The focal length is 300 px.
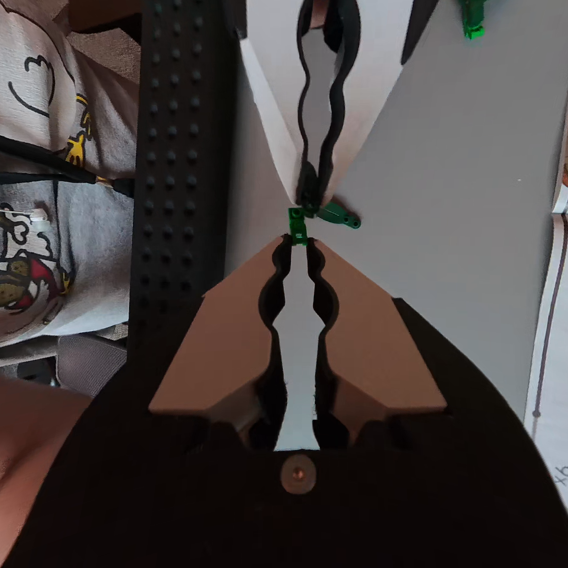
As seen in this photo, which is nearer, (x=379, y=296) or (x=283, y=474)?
(x=283, y=474)

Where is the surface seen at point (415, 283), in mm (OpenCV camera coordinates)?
(100, -1, 222)

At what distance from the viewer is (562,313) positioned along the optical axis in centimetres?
18.8

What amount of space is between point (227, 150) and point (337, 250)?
5.12 inches

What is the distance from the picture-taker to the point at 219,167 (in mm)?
257

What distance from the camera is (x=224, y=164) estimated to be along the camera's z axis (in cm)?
26.0

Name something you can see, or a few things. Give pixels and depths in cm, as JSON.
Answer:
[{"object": "small bright green brick", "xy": [297, 227], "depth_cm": 15.0}]

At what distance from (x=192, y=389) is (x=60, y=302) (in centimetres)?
34.2

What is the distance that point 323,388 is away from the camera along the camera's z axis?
7.4 cm

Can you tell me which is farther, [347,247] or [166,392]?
[347,247]

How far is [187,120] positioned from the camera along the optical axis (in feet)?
0.838

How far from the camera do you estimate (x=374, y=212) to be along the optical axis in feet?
0.747

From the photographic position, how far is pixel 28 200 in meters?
0.277

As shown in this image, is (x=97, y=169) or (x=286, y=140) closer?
(x=286, y=140)

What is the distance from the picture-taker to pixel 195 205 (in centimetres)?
25.9

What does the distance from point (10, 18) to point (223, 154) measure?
0.694 ft

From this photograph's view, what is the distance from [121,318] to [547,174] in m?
0.480

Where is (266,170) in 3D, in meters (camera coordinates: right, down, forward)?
(-0.015, -0.100, 0.257)
